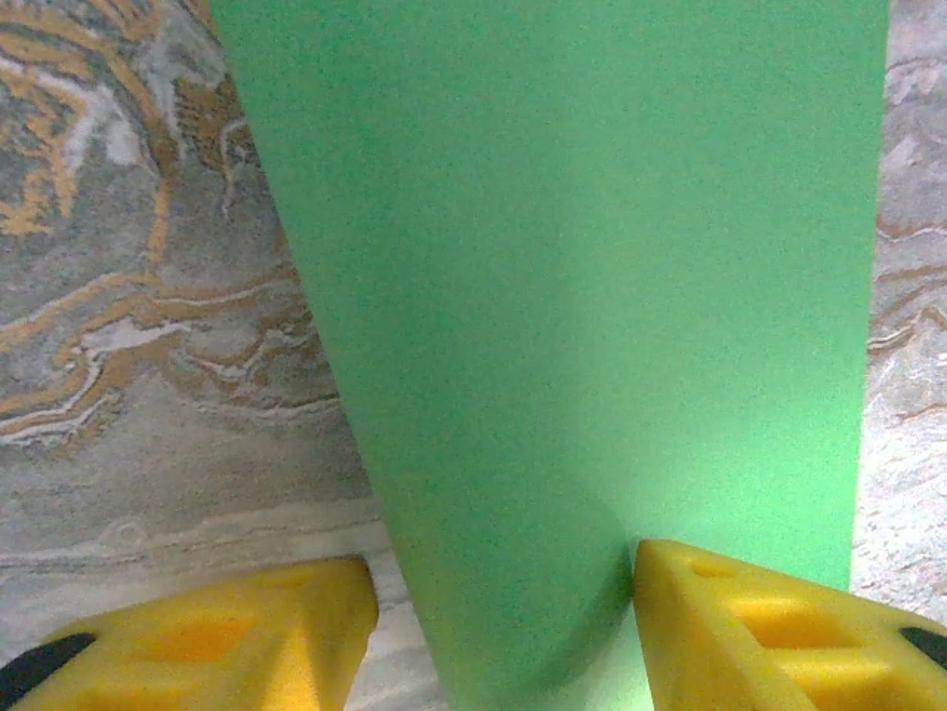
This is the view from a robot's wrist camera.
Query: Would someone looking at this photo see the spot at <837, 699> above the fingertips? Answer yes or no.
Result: No.
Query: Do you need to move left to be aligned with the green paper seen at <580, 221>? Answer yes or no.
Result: No.
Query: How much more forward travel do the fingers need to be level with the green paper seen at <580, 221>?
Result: Around 1.0 cm to go.
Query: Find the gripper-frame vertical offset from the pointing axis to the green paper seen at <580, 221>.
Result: Go 5.4 cm up.
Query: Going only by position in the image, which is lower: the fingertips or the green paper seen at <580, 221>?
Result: The fingertips are lower in the image.
